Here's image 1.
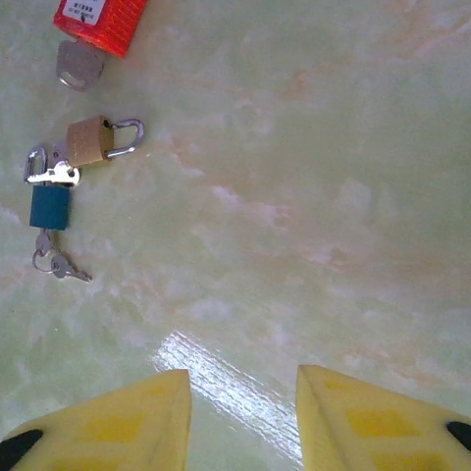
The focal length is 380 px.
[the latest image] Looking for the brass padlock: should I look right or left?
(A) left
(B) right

A

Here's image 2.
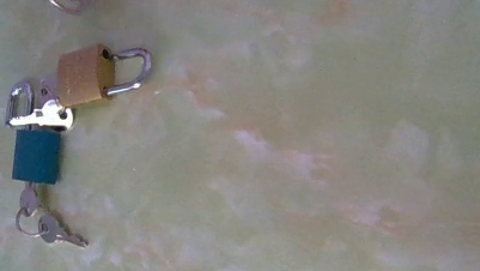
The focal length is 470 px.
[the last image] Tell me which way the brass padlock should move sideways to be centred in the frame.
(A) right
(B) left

A

